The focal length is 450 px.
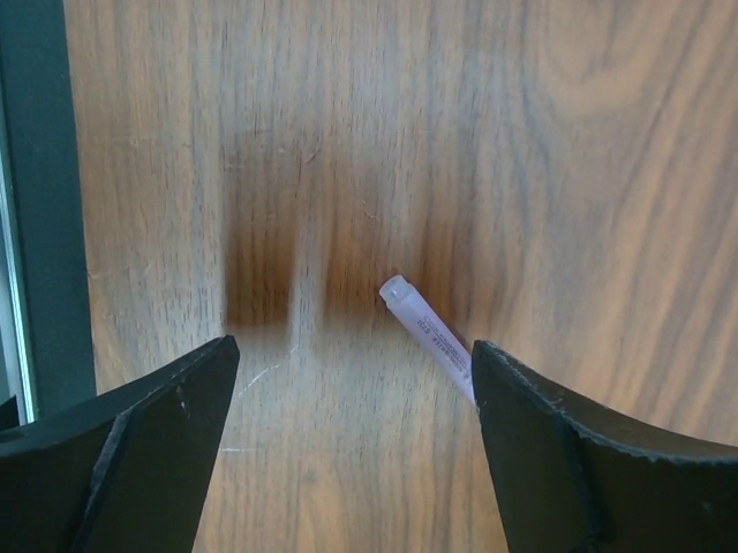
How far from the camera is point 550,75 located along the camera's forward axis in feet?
0.463

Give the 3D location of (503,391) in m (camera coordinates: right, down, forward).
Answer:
(0.033, 0.029, 0.116)

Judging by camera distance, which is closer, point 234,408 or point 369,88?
point 369,88

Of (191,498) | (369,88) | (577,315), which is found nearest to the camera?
(191,498)

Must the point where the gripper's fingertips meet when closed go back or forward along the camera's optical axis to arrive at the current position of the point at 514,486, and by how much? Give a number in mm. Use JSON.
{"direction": "back", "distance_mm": 41}

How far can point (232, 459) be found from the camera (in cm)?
17.7

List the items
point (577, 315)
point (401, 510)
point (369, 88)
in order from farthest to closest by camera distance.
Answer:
point (401, 510), point (577, 315), point (369, 88)

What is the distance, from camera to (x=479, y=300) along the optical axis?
16.2cm

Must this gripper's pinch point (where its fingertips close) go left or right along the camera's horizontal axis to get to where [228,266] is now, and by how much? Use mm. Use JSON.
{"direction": "left", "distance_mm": 43}

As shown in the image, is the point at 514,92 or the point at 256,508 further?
the point at 256,508

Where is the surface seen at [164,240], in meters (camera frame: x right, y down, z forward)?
(-0.072, -0.014, 0.151)

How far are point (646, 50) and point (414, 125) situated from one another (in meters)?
0.077

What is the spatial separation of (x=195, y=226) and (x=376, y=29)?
0.085m

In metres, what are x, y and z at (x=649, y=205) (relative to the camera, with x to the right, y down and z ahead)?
(0.095, -0.026, 0.155)

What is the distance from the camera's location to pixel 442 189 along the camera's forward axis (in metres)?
0.150

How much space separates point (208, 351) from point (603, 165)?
14.0 centimetres

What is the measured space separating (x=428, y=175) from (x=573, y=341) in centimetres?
8.4

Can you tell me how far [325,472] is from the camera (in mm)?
181

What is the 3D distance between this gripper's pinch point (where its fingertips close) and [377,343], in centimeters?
1.9

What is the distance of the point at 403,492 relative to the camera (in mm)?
186

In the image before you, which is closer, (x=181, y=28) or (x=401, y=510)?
(x=181, y=28)

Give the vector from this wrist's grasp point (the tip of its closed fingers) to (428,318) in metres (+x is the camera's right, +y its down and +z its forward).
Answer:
(0.026, -0.011, 0.005)

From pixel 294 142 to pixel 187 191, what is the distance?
3.9 centimetres

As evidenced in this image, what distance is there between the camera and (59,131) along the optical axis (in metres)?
0.140

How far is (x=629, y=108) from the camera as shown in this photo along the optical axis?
145 millimetres

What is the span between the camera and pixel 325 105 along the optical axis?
0.141m

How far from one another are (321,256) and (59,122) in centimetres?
9.2
